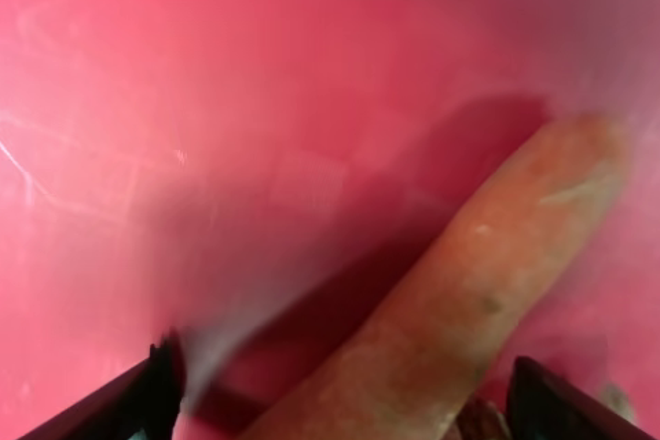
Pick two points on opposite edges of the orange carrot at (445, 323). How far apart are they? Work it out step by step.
True span ≈ 2.2 cm
Endpoints: (401, 280), (490, 366)
Span in pixels = √((490 − 401)² + (366 − 280)²) = 124 px
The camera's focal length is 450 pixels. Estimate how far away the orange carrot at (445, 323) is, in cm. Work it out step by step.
Distance from the camera = focal length × true span ÷ span in pixels = 450 × 2.2 ÷ 124 = 8.0 cm
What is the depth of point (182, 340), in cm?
9.6
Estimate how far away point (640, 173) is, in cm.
9.3
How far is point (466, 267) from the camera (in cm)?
7.7
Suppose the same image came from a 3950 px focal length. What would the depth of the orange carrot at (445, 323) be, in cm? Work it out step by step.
Distance from the camera = focal length × true span ÷ span in pixels = 3950 × 2.2 ÷ 124 = 70.1 cm
